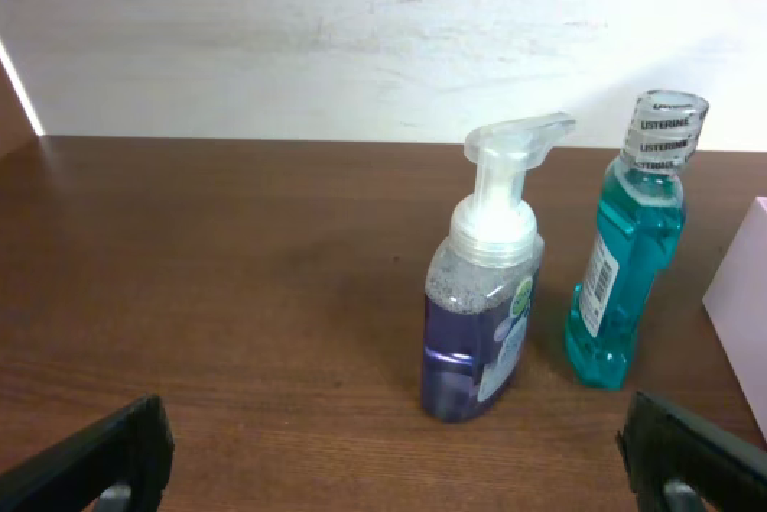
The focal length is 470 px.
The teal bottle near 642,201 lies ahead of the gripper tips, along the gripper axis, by 15 cm.
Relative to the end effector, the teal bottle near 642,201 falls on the right.
